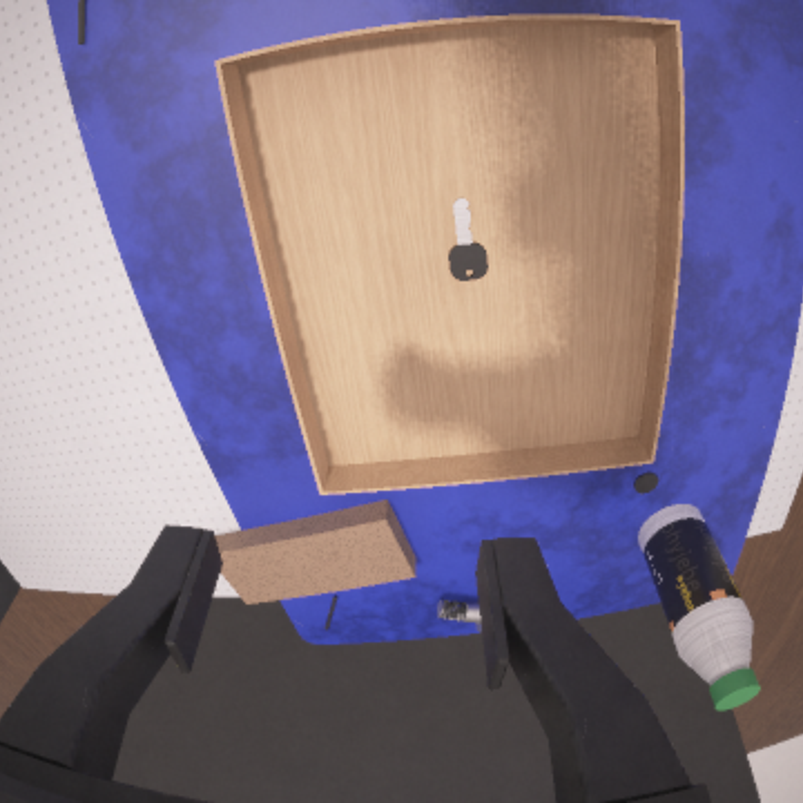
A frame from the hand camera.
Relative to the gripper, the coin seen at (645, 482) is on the right.
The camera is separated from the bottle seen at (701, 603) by 11.1 inches.
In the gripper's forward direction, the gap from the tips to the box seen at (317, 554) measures 6.7 inches.
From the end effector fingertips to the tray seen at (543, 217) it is 8.0 inches.
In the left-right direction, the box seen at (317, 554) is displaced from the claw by 1.8 inches left.
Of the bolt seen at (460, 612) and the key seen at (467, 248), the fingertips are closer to the key.
